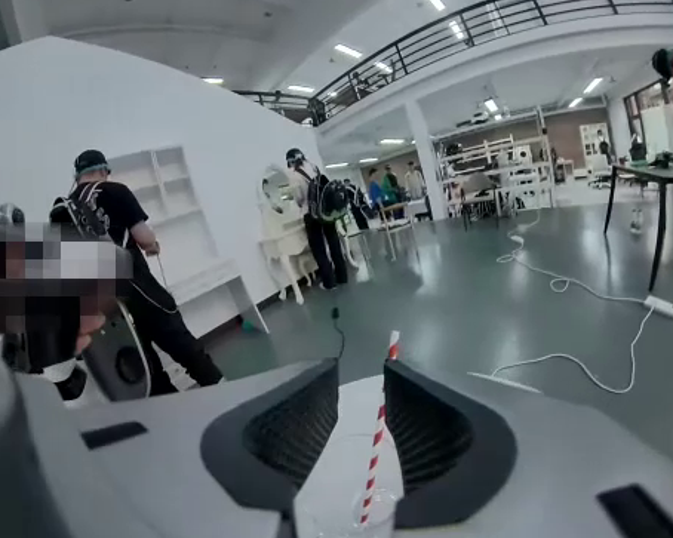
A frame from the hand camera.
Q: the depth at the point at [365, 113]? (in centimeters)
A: 398.5 cm.
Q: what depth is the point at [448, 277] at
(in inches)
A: 74.3 in.
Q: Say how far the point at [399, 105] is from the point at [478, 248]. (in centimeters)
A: 310.3 cm.
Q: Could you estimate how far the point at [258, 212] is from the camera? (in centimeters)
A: 245.1 cm.
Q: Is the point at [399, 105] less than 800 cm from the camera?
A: Yes.
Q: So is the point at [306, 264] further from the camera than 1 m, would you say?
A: Yes.
